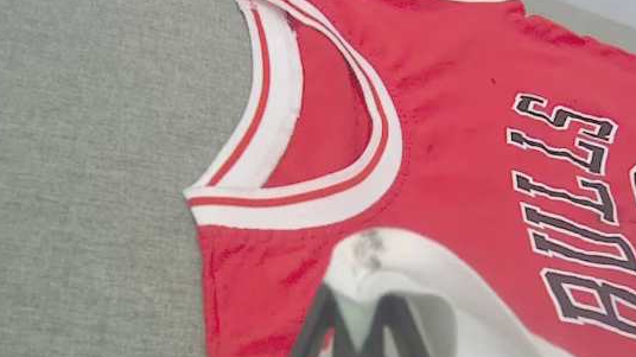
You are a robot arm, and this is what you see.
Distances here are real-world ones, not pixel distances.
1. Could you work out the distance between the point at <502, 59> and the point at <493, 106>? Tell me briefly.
Estimated: 5.3 cm.
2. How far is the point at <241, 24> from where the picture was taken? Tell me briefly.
31.2 cm, roughly.
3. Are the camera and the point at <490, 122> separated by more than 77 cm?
Nope.
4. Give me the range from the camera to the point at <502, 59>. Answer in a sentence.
The depth is 36.6 cm.
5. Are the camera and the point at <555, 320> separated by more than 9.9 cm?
Yep.
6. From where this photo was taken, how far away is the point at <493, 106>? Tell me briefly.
32.8 cm, roughly.
